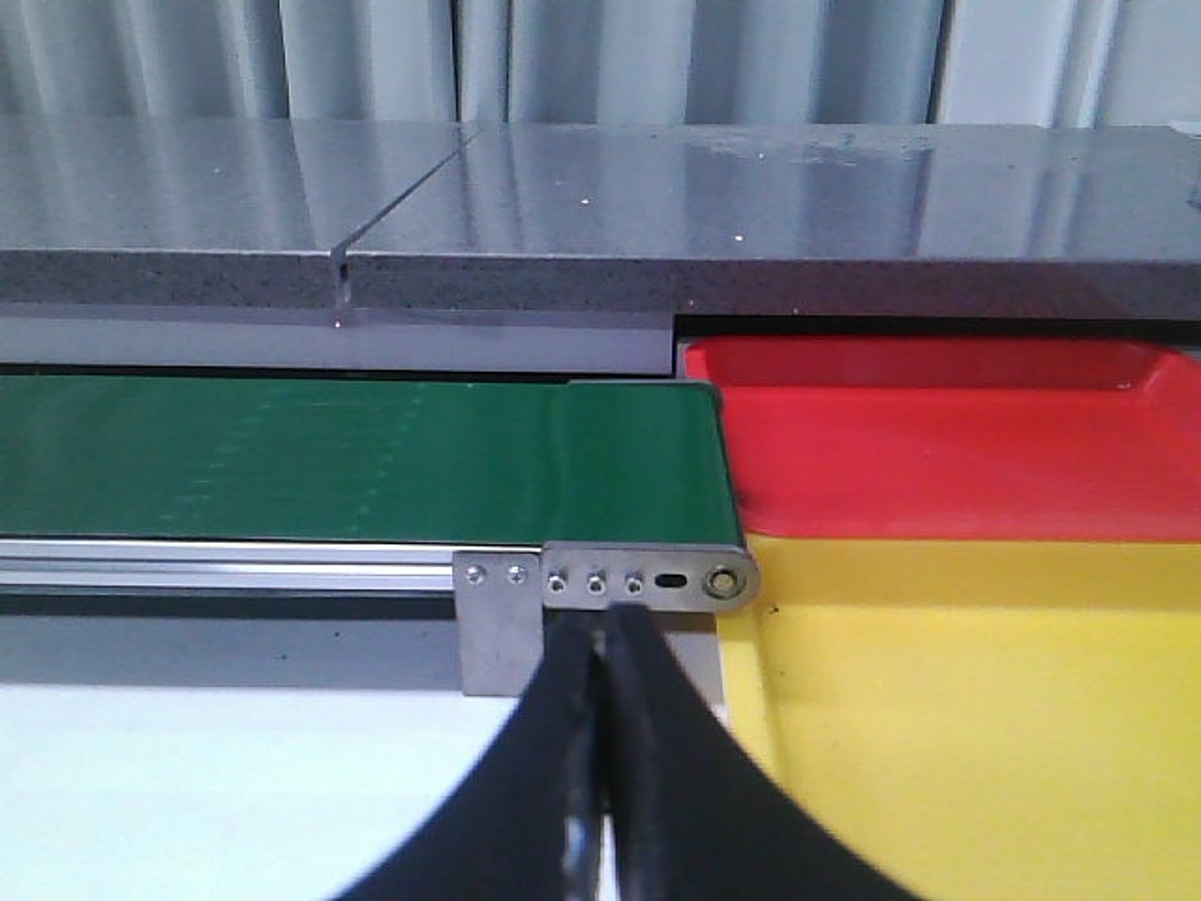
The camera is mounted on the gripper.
Query: To push the yellow tray @ (978, 708) aside, should the gripper travel along the right or left part of the frame?
Result: Right
Query: Would the left arm have the shorter reach to the red tray @ (1016, 440), if arms stood at the photo's left and right edges?
Result: No
